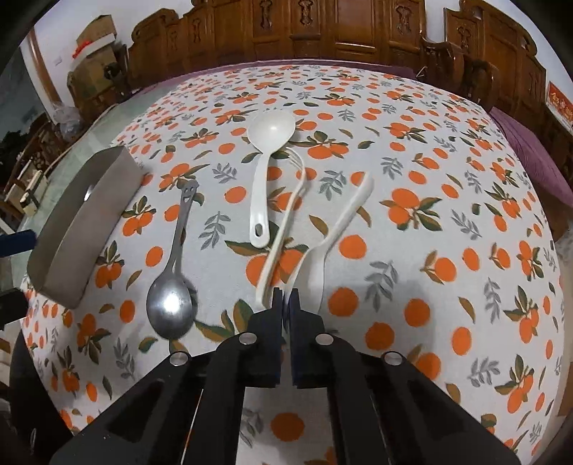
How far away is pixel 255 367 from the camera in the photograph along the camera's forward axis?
6.8 centimetres

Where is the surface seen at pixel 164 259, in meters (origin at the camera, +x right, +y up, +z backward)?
(-0.106, -0.016, -0.173)

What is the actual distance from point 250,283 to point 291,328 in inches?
2.67

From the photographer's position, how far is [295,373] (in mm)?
68

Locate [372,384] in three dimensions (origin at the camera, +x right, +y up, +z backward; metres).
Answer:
(0.032, -0.053, -0.064)

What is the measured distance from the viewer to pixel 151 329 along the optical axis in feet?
0.461

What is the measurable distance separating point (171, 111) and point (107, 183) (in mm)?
288

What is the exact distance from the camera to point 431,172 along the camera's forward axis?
190 millimetres

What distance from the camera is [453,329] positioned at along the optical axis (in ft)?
0.373

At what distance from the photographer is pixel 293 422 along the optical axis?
0.101m

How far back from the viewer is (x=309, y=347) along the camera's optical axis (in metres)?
0.078

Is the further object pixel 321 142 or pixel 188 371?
pixel 321 142

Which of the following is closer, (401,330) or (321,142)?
(401,330)

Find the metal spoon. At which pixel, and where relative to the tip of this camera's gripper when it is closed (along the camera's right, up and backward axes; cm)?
(172, 308), offset (-8.7, -1.5, -1.9)

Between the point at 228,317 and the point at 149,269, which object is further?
the point at 149,269

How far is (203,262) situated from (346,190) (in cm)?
13.5

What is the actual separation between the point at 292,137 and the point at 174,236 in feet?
0.555

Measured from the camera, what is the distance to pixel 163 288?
0.158 metres
